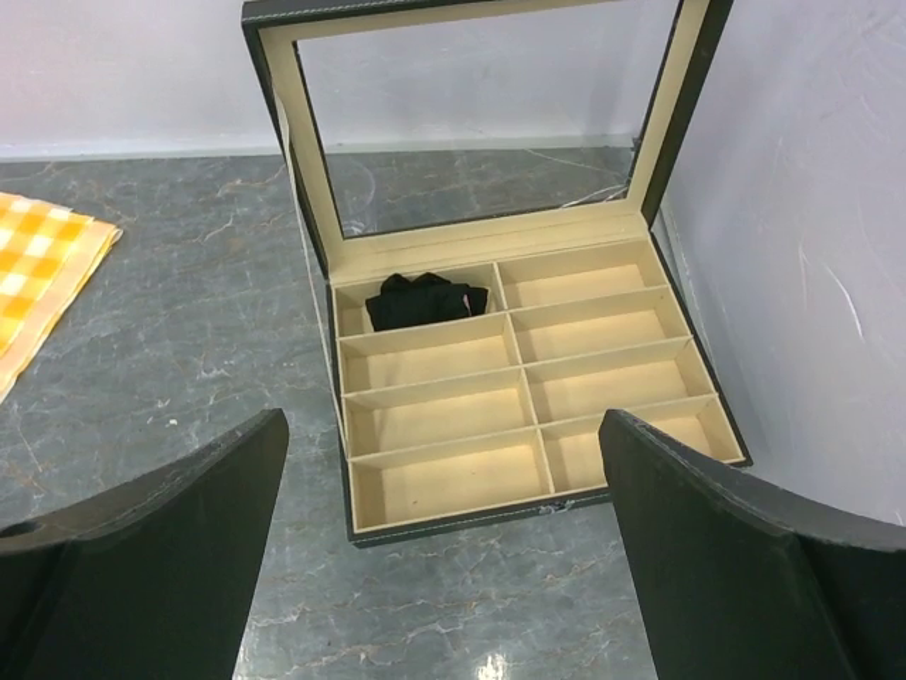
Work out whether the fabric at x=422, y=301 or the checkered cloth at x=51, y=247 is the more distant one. the checkered cloth
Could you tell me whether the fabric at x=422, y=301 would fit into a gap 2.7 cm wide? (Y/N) N
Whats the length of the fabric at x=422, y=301 around 0.117 m
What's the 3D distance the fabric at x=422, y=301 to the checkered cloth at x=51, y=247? around 0.441 m
